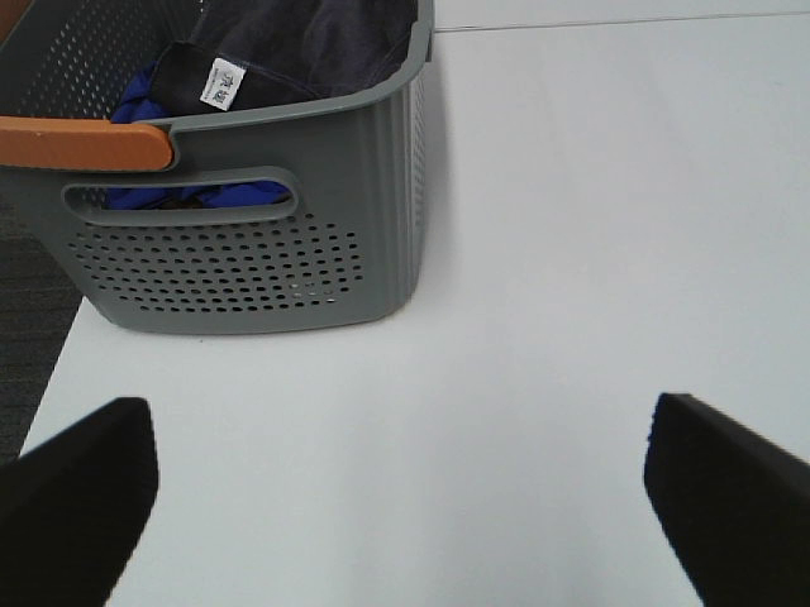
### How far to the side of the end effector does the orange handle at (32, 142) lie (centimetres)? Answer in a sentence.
The side offset from the fingertips to the orange handle at (32, 142) works out to 16.9 centimetres left.

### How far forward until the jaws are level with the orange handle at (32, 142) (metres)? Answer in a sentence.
The orange handle at (32, 142) lies ahead of the gripper tips, along the gripper axis, by 0.196 metres.

